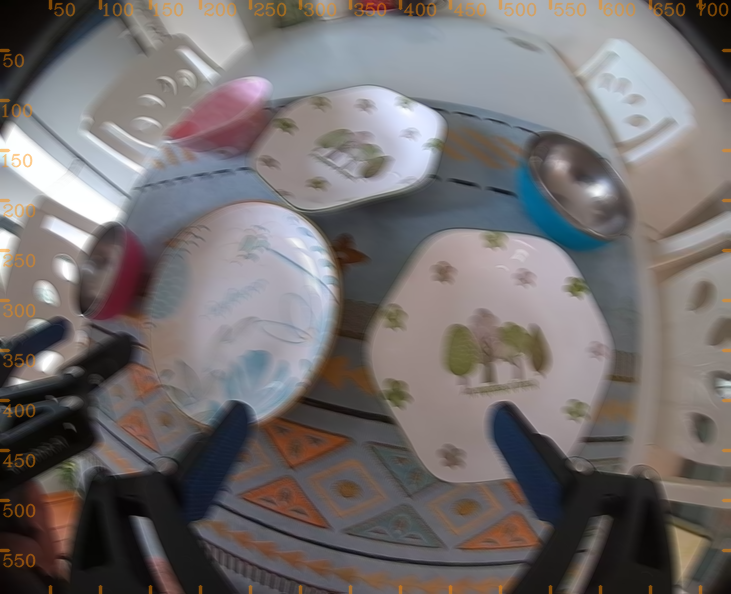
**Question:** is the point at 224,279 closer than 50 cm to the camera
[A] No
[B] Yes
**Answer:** B

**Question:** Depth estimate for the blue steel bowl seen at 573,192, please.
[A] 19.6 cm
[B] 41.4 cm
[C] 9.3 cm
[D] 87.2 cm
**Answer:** A

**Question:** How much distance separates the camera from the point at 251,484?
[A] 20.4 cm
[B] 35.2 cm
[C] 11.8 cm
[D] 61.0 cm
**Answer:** A

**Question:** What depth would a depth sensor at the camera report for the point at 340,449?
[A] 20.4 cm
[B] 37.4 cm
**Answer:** A

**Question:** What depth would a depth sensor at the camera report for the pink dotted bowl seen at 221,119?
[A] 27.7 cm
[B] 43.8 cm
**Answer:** A

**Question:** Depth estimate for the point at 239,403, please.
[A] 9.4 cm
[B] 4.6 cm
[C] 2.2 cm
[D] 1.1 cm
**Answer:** A

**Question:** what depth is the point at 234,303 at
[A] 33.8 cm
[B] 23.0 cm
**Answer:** B

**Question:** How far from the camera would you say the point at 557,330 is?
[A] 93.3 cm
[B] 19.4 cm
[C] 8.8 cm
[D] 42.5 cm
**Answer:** B

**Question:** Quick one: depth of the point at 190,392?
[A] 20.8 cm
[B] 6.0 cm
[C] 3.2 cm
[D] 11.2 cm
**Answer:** A

